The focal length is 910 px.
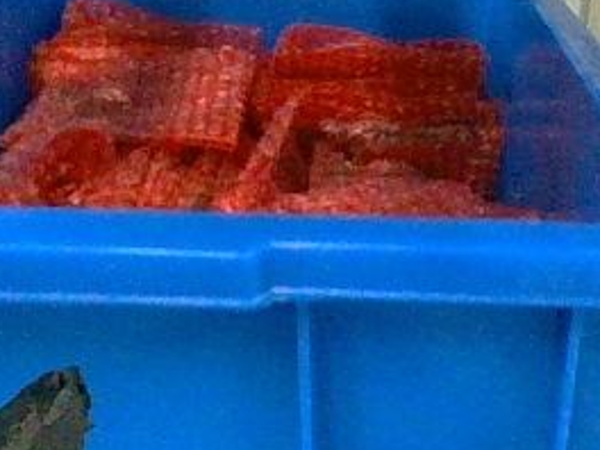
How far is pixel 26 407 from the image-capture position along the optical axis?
0.092m

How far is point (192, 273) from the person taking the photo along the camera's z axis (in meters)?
0.212

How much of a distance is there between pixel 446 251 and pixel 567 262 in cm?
2.8

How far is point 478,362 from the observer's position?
0.231 m

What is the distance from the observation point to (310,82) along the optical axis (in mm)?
569

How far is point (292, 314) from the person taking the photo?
0.225 metres

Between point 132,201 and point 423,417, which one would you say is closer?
point 423,417

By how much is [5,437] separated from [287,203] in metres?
0.318

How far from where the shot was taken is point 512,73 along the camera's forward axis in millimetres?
511

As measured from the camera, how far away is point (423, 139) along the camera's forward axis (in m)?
0.545

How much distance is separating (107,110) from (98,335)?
32.4 cm

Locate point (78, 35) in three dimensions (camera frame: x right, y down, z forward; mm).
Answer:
(-148, -128, 618)

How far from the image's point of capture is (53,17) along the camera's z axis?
25.71 inches

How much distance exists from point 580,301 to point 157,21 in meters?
0.470

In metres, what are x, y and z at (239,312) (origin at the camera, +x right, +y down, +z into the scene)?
(-0.015, 0.021, 0.226)

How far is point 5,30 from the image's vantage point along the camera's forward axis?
581mm

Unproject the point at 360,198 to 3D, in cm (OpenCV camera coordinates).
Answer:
(2.6, -1.1, 39.6)

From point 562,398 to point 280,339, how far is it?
74 mm

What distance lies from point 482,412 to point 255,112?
13.34 inches
